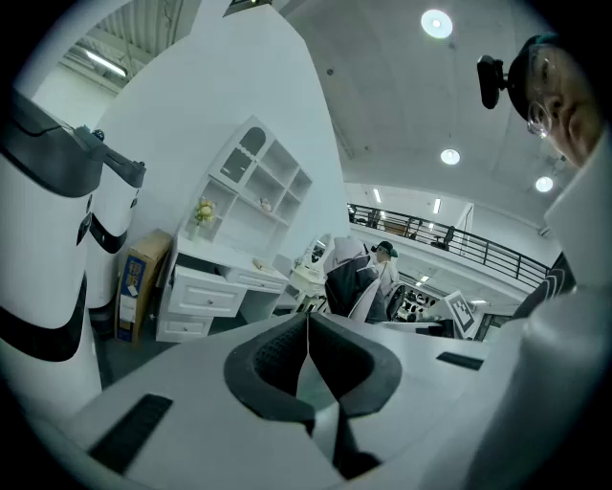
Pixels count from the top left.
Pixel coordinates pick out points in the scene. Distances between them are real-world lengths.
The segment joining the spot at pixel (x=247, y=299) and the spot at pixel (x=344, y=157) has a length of 6.11 m.
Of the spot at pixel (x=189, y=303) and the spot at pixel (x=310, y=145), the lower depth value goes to the spot at pixel (x=189, y=303).
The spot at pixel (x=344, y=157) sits 5.39 m from the camera.
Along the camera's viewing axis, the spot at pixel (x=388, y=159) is 4.85 m out.
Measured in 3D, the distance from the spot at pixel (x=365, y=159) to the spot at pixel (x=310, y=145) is 4.69 m.
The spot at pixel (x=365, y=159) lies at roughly 5.33 m from the camera.
